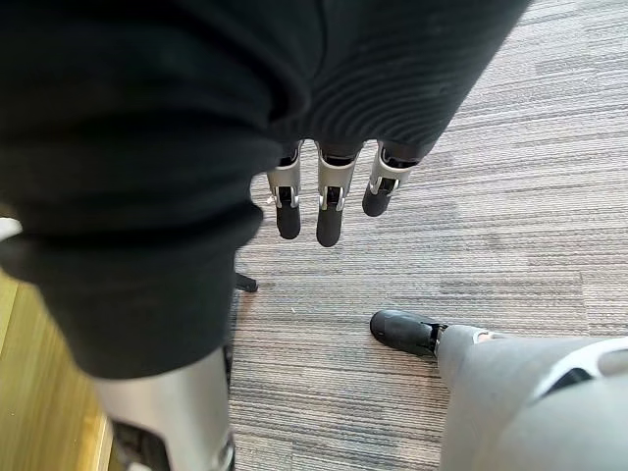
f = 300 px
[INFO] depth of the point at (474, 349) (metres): 0.262
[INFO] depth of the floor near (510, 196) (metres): 0.513
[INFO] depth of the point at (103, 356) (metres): 0.050
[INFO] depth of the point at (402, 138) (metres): 0.080
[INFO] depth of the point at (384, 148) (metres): 0.110
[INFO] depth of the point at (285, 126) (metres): 0.061
